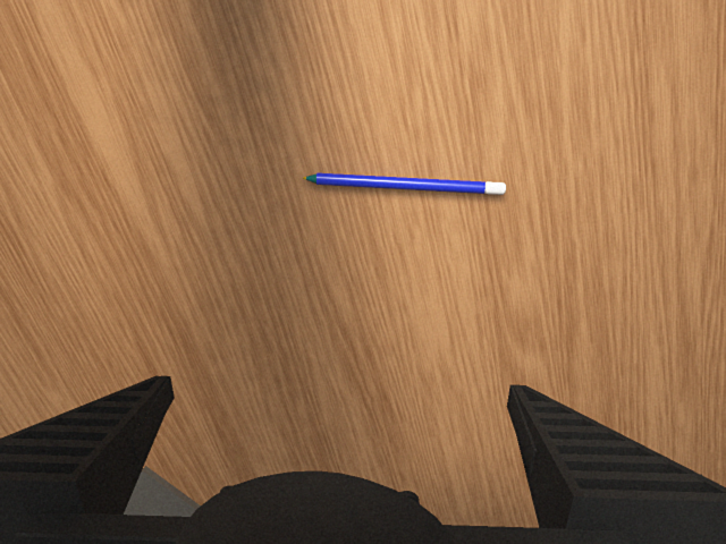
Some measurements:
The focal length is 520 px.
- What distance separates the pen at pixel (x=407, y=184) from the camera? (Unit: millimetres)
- 322 millimeters
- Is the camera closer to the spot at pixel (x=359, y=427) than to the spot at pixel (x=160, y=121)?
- No
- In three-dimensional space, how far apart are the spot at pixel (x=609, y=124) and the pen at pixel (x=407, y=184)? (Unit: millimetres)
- 124 millimeters
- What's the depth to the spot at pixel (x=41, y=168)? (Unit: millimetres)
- 343 millimeters
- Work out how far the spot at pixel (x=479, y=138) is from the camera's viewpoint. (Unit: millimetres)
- 315 millimeters
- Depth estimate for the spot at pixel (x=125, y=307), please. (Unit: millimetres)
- 384 millimeters
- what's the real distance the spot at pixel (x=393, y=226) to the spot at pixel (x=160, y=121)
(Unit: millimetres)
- 161 millimeters
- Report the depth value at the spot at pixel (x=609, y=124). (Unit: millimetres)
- 307 millimeters
